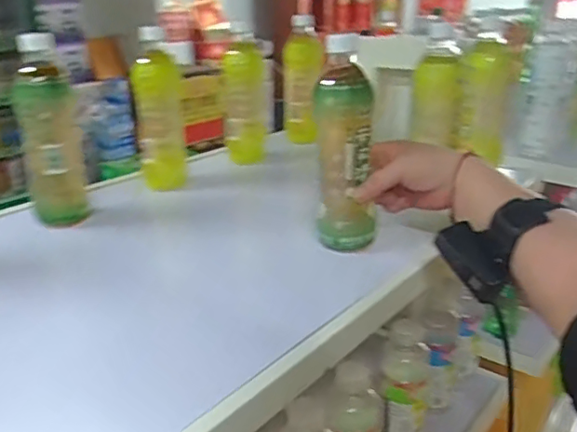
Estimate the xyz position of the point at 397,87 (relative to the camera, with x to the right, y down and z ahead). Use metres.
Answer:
(0.218, -0.256, 1.139)

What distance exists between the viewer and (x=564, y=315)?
46.8 centimetres

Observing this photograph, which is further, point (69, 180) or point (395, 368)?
point (395, 368)

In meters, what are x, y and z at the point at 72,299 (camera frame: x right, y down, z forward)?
(-0.227, 0.087, 0.599)

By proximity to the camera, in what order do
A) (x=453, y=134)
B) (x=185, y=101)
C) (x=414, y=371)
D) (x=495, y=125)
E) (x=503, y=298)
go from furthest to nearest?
(x=185, y=101) → (x=495, y=125) → (x=414, y=371) → (x=453, y=134) → (x=503, y=298)

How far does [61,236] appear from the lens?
26.24 inches

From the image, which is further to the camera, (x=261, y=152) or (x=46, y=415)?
(x=261, y=152)

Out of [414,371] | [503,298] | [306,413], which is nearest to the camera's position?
[503,298]

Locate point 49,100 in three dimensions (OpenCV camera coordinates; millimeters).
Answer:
(-268, -130, 641)

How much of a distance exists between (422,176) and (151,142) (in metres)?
0.40

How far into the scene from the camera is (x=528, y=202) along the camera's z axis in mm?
502

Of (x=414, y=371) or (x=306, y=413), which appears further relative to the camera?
(x=414, y=371)

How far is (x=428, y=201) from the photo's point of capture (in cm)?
60.7

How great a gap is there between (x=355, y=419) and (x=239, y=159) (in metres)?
0.47

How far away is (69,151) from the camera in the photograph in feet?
2.23

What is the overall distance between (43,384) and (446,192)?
1.430 ft

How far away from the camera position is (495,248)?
50.7 centimetres

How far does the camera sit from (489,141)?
98.2cm

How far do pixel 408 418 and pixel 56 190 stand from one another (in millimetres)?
574

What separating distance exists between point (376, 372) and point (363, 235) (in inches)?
10.92

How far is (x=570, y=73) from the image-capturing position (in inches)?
41.97

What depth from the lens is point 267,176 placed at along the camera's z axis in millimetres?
921

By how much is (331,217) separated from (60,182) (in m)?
0.33
